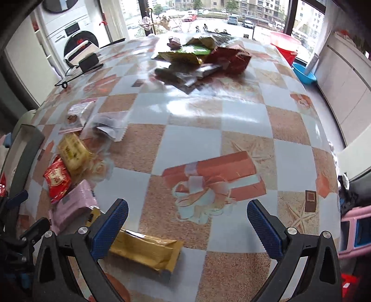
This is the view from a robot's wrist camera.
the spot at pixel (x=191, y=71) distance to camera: 214 mm
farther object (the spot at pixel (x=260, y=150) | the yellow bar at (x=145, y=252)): The spot at pixel (x=260, y=150)
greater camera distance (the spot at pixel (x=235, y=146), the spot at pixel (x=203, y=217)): The spot at pixel (x=235, y=146)
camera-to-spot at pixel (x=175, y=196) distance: 132 mm
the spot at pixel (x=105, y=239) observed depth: 68 mm
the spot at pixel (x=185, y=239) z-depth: 113 mm
